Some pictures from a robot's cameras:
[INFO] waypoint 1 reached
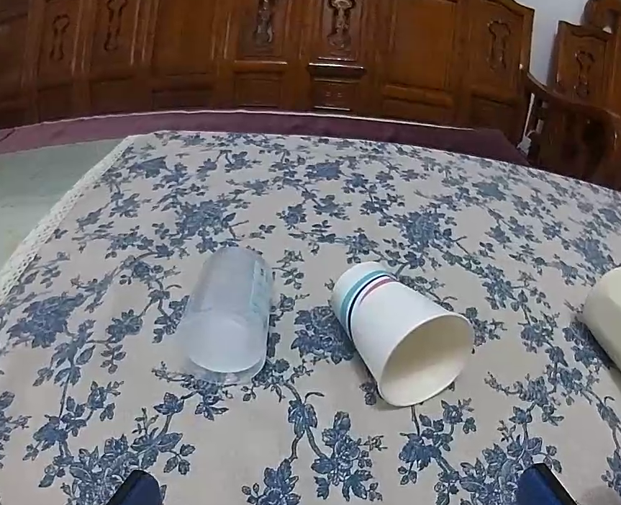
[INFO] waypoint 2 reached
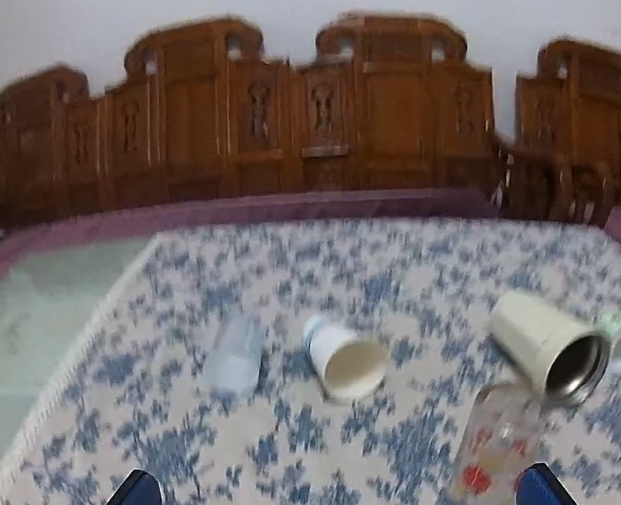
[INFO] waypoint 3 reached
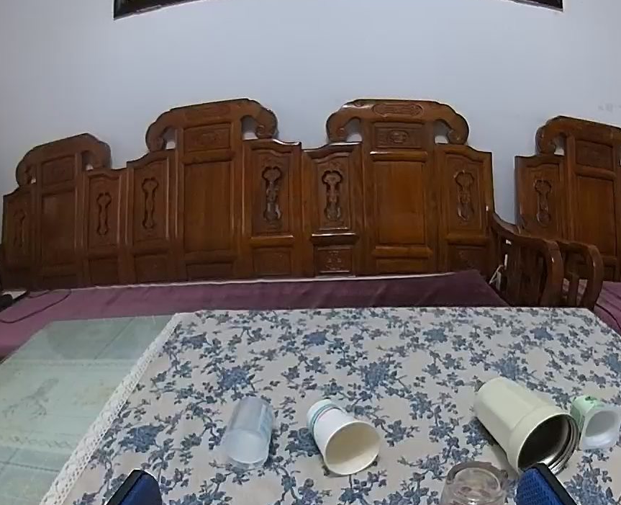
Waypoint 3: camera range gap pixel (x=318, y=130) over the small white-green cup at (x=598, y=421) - 1200 millimetres
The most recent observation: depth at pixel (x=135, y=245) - 1694 millimetres
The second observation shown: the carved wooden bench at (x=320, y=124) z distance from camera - 1509 millimetres
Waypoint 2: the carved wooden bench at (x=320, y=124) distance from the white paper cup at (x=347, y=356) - 1220 millimetres
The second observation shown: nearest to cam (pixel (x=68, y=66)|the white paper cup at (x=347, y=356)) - The white paper cup at (x=347, y=356)
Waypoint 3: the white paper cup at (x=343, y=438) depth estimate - 461 millimetres
